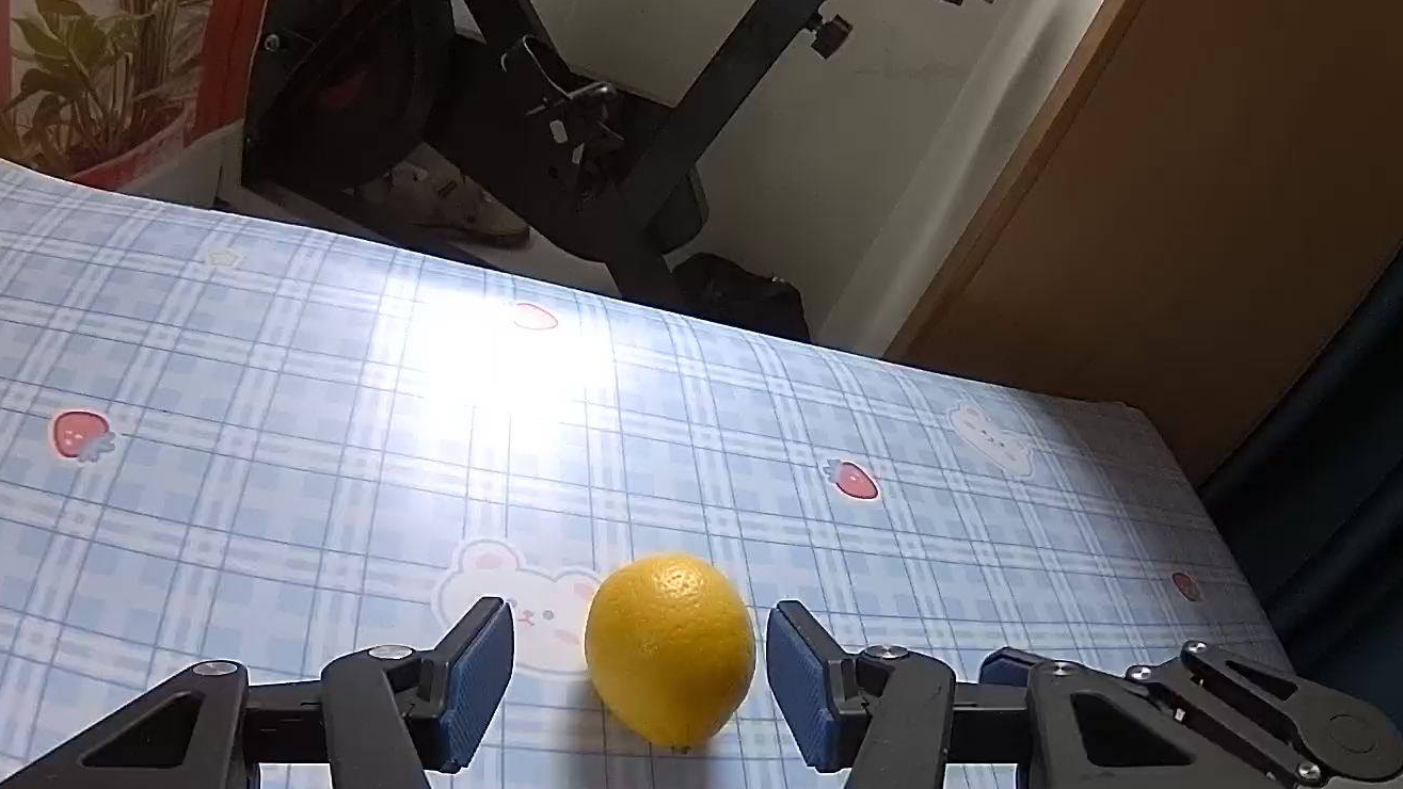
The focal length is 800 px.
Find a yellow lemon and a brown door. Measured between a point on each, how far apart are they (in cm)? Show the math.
Yellow lemon: pixel (671, 648), depth ≈ 21.8 cm
Brown door: pixel (1240, 110), depth ≈ 41.4 cm
Gap across the image ≈ 49.4 cm
Depth gap = 41.4 - 21.8 = 19.6 cm
Straight-line distance = √(gap across the image² + depth gap²) = √(49.4² + 19.6²) = 53.1 cm
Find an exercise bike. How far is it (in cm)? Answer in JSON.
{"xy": [649, 182], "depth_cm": 92.3}
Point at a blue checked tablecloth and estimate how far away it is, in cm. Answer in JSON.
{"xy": [226, 451], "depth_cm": 26.2}
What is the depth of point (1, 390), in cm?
23.2
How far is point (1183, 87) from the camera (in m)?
0.423
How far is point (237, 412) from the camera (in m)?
0.275
